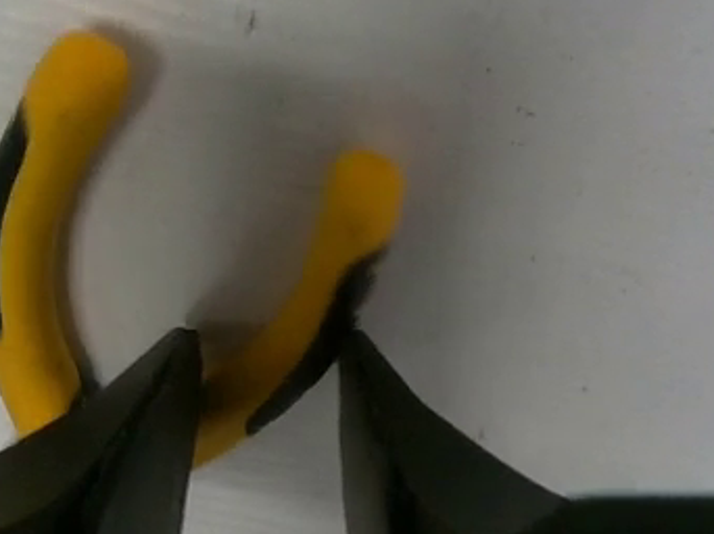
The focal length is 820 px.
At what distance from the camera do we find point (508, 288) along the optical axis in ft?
0.457

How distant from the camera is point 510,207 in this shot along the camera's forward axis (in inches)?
5.07

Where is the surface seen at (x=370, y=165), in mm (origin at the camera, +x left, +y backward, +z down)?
(-2, -123, -15)

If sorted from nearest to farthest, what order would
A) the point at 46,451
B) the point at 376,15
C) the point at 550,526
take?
the point at 550,526, the point at 46,451, the point at 376,15

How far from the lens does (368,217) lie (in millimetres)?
127

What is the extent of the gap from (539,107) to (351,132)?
0.089 feet

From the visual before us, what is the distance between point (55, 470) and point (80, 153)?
0.182 feet

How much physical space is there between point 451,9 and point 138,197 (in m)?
0.057

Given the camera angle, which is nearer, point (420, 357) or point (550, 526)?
point (550, 526)

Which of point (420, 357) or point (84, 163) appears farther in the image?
point (420, 357)

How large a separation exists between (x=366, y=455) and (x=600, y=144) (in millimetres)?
61

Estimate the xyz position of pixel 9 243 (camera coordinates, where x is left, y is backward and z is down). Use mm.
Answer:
(55, -127, -4)

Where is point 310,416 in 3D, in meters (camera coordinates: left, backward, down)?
(0.009, -0.161, 0.029)

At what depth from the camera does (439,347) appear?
14.8cm

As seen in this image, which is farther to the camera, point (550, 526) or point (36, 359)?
point (36, 359)

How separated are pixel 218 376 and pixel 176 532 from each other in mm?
33

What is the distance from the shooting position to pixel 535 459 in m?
0.167

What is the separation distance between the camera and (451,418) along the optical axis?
160 millimetres

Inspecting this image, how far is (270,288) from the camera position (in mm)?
141

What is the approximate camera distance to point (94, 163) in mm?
125

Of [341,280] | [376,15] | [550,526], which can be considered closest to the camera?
[550,526]

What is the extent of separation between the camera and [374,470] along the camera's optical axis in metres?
0.086

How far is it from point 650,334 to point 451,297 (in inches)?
1.40
